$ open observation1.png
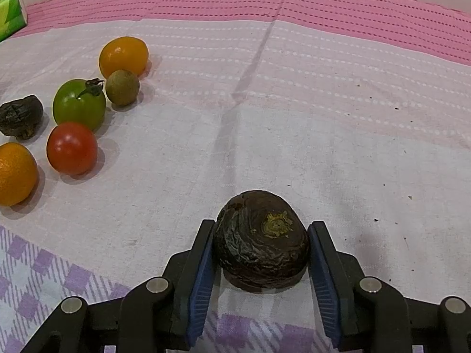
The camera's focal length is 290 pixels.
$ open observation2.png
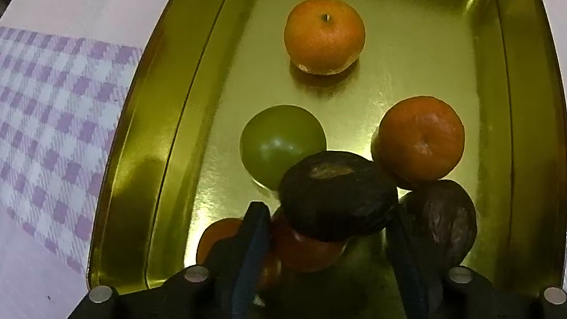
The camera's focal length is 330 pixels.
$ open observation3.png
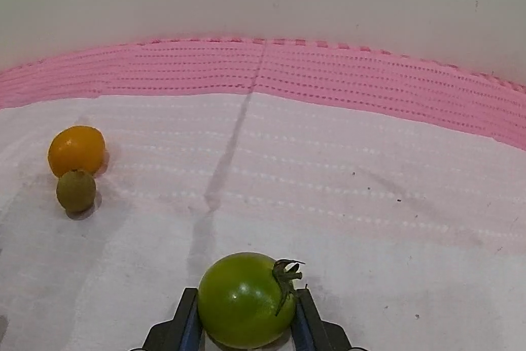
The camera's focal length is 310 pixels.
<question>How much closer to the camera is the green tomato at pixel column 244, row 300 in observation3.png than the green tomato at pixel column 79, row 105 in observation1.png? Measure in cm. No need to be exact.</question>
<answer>5 cm</answer>
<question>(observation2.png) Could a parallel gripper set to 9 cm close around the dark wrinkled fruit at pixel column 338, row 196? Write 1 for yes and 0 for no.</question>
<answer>1</answer>
